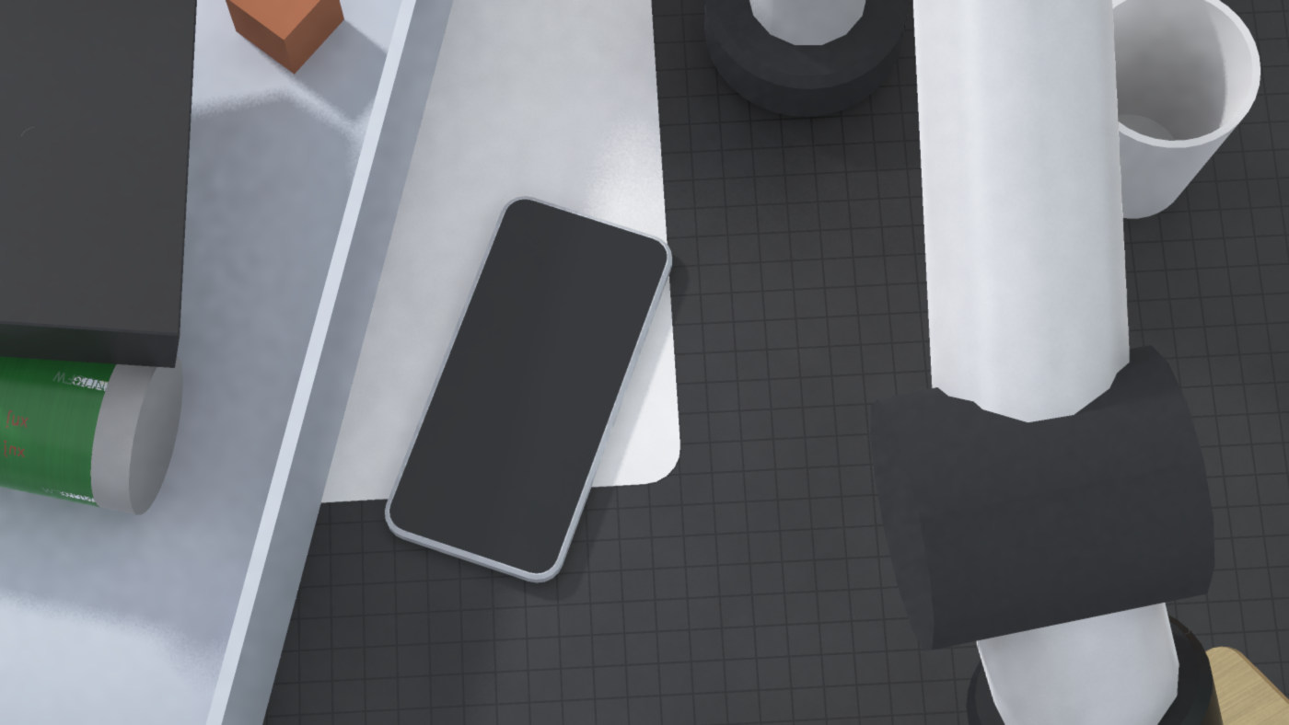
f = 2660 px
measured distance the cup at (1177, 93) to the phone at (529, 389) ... 0.290 metres
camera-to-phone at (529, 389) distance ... 1.065 metres
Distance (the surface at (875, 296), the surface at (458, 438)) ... 0.180 metres
